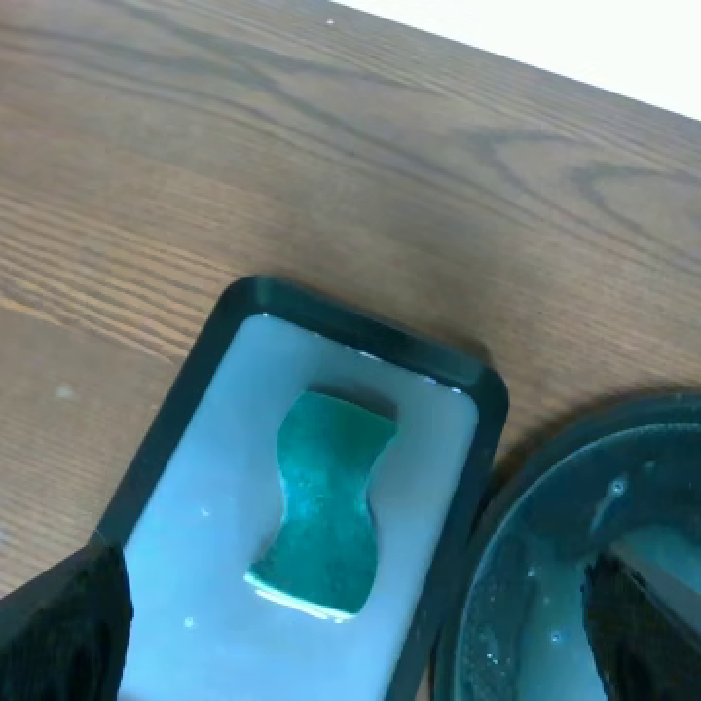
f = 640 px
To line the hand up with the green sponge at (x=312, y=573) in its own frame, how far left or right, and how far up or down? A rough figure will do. 25 millimeters to the left; 187 millimeters down
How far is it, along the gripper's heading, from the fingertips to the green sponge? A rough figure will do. 184 millimeters
